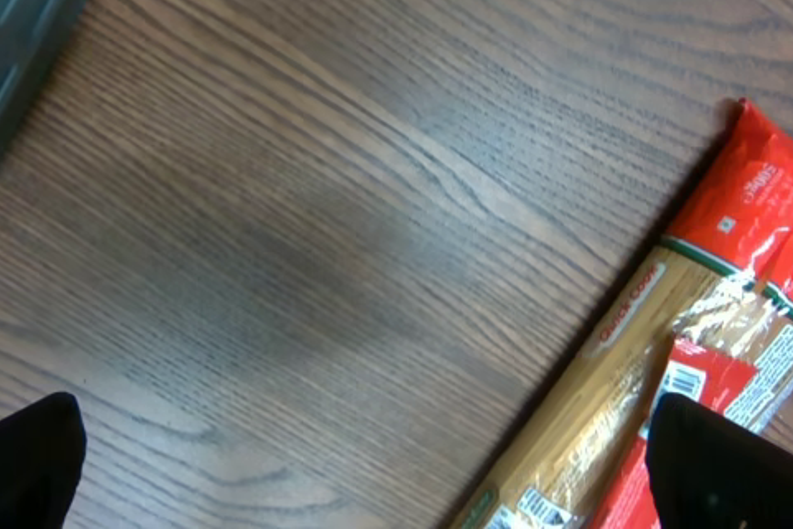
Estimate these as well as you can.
Q: lateral offset of the red packet @ [706, 374] from the gripper fingers? No need to be exact.
A: 0.14 m right
Q: Is the pasta package @ [757, 272] leftward or rightward of the gripper?
A: right
Q: Robot, how far forward along the gripper's axis is the red packet @ [706, 374] from your fingertips? No need to be exact.
A: 0.09 m
Q: Would the pasta package @ [757, 272] remain out ahead of the end effector after it moves 0.079 m forward? Yes or no?
A: yes
